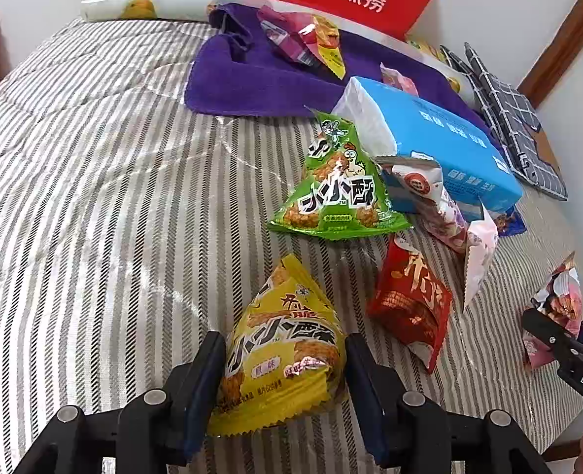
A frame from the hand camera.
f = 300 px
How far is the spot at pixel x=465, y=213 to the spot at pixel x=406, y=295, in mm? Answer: About 131 mm
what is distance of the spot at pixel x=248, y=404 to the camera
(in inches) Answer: About 3.3 in
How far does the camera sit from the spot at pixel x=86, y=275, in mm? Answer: About 117 mm
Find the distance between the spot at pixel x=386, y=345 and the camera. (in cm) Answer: About 14.8 cm
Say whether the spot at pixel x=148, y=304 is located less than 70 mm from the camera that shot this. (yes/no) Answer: No
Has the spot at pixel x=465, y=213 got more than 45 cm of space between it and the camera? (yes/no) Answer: No
